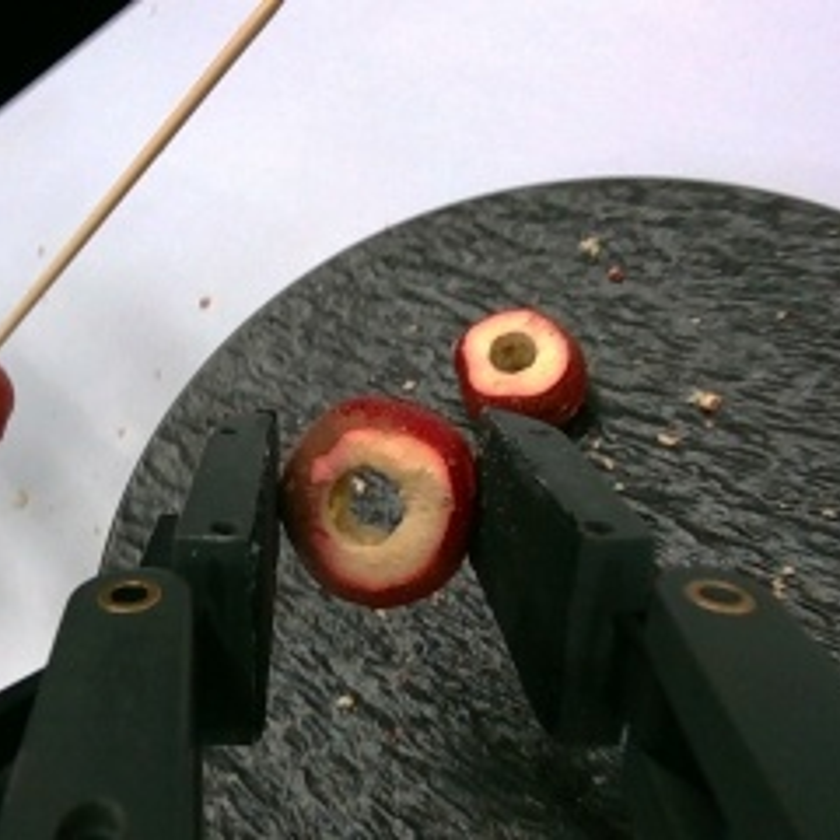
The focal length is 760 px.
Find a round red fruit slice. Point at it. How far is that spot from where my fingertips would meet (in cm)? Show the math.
Where the fingertips would meet: at (373, 463), depth ≈ 11.2 cm
Round red fruit slice: at (379, 470), depth ≈ 8.5 cm
Ahead = object depth - fingertip depth = 8.5 - 11.2 = -2.7 cm
Right of the fingertips ≈ -0.1 cm
Down from the fingertips ≈ -0.1 cm
Straight-line distance = √(ahead² + right² + down²) = √((-2.7)² + (-0.1)² + (-0.1)²) = 2.7 cm
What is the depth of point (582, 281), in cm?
19.6
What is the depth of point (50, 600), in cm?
22.6
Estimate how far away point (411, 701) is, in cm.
16.1
